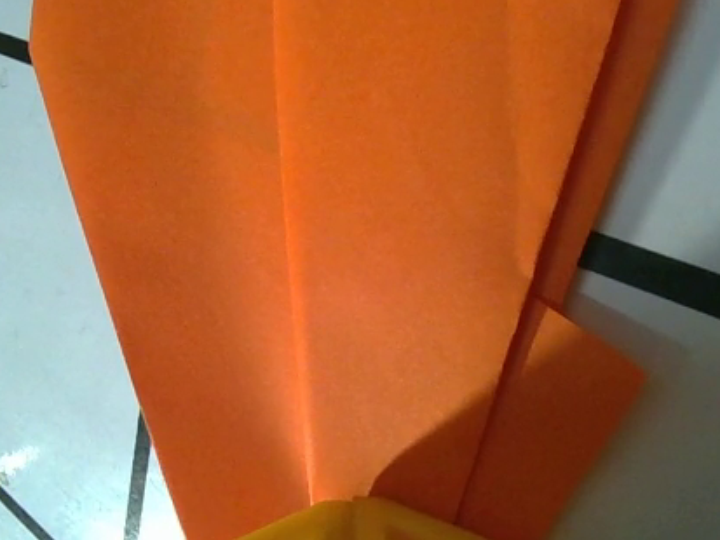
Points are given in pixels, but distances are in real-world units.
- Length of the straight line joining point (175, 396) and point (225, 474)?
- 1.5 cm.
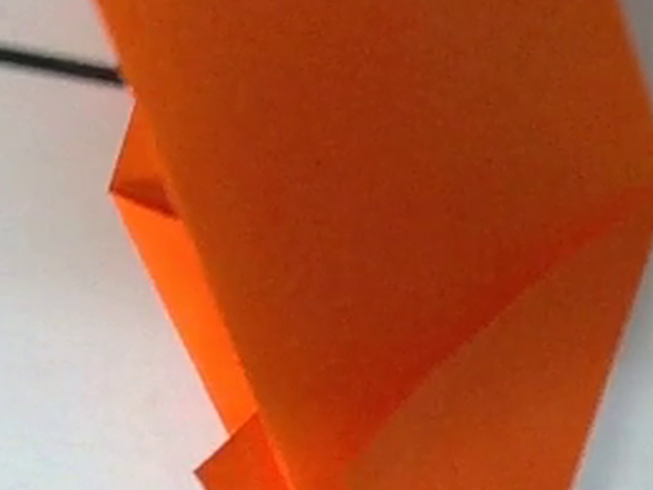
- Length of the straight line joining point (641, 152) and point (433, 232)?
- 5.1 cm.
